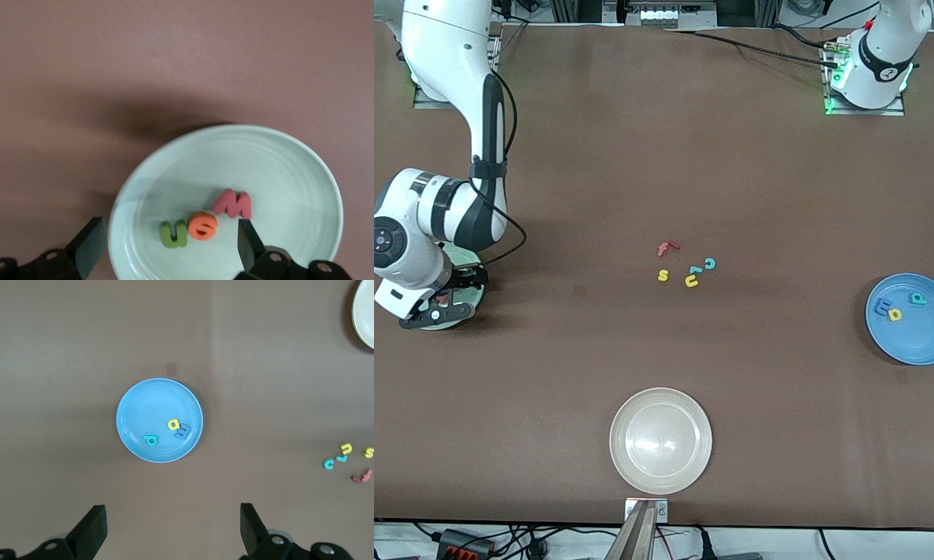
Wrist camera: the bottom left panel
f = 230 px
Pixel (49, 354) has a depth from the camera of 51.2 cm.
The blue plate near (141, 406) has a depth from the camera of 53.2 cm.
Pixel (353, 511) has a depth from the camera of 60.1 cm.
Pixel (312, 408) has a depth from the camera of 54.5 cm.
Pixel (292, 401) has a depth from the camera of 54.1 cm.
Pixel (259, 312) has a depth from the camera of 50.2 cm.
